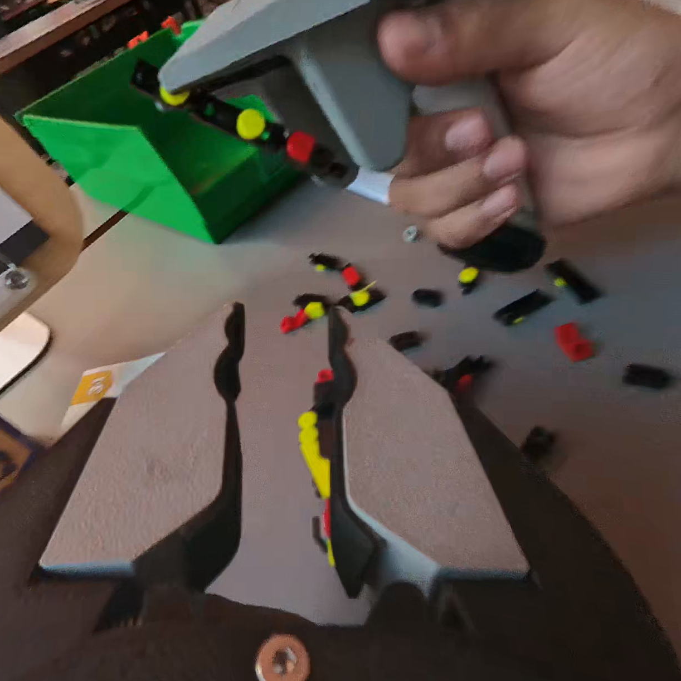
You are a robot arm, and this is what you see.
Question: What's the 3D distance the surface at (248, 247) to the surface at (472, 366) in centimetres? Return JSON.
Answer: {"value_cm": 20.4}

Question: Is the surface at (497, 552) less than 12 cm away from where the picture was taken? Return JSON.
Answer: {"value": true}

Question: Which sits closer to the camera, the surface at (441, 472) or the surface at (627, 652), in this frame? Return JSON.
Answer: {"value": "surface at (627, 652)"}

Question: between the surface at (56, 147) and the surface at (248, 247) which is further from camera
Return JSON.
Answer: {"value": "surface at (56, 147)"}

